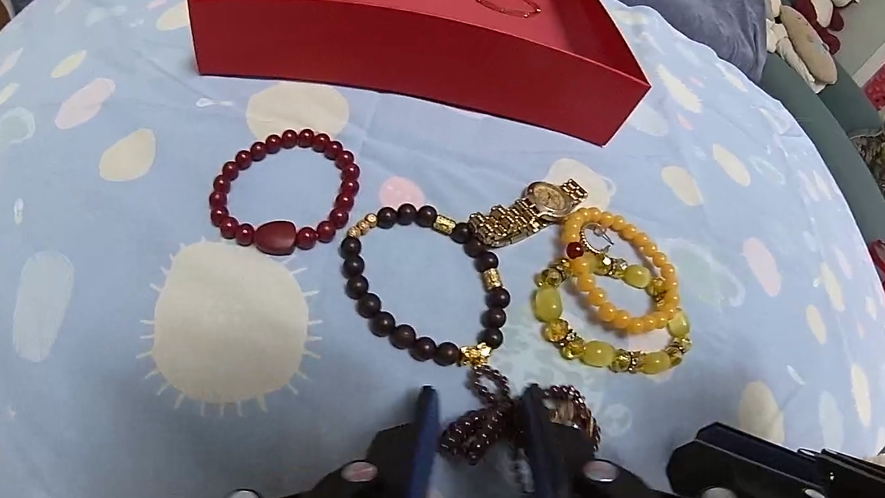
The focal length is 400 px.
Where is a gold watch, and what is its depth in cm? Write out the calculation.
Position in the image: (543, 203)
Edges: (522, 194), (539, 230)
Span in pixels = sqrt((539 - 522)^2 + (230 - 194)^2) = 40 px
Real span ≈ 1.8 cm
Distance = focal length * real span / span in pixels = 400 * 1.8 / 40 = 18.0 cm
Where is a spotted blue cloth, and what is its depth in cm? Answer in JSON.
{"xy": [145, 367], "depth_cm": 9.8}
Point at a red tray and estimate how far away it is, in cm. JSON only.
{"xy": [324, 4], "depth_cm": 13.2}
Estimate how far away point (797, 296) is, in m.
0.233
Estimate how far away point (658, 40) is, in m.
0.359
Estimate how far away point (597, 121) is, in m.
0.198
